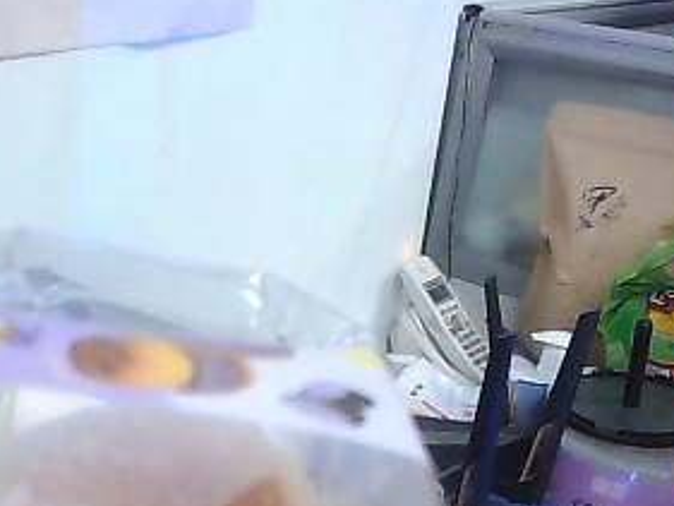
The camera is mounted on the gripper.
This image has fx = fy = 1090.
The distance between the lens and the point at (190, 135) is 91.9 centimetres.
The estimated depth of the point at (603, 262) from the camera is 119.0 centimetres.
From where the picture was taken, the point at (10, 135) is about 77.1 centimetres away.
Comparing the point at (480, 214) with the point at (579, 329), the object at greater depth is the point at (480, 214).
